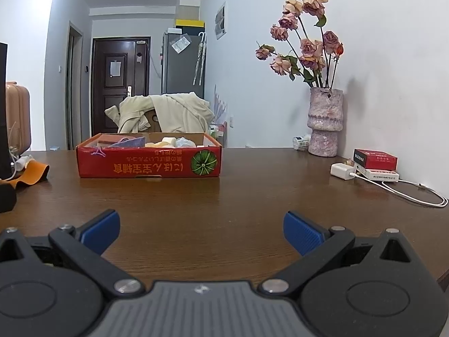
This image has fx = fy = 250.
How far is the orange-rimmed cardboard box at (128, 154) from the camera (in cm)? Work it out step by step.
Real size ≈ 31.9 cm
Edges: (76, 155), (221, 154)
Apparent size = sqrt((221 - 76)^2 + (155 - 154)^2) = 145 px
Depth = focal length * real size / apparent size = 250 * 31.9 / 145 = 55.0 cm
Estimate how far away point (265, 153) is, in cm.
81.9
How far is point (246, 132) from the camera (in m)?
1.801
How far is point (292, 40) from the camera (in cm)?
110.2
